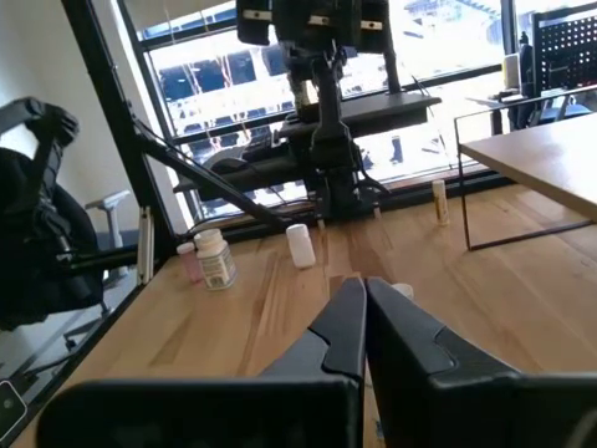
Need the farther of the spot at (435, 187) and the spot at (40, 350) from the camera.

Farther: the spot at (40, 350)

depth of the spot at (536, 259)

I'd say 18.3 inches.

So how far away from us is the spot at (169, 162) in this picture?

I'd estimate 29.2 inches.

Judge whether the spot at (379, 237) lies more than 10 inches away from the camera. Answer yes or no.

yes

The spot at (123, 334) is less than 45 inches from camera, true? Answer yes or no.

yes

